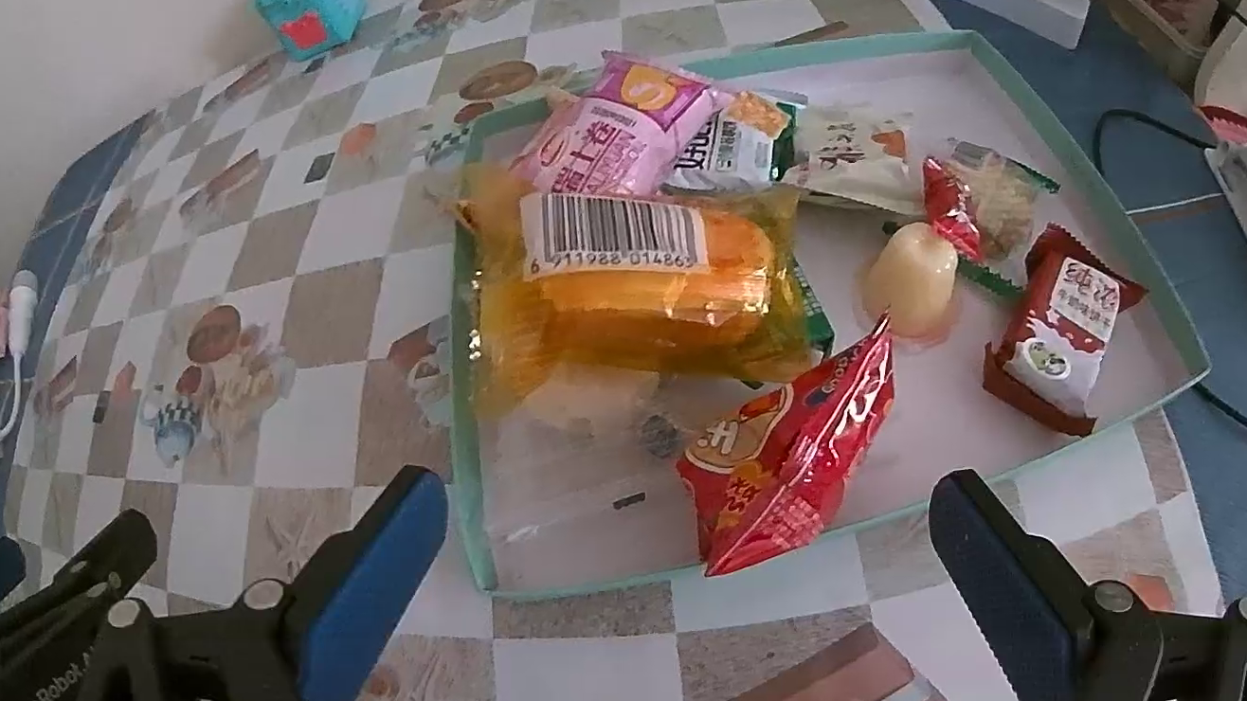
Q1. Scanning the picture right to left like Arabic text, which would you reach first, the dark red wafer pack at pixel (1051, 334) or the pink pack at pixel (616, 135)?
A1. the dark red wafer pack

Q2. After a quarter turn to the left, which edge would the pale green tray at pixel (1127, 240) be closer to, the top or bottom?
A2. top

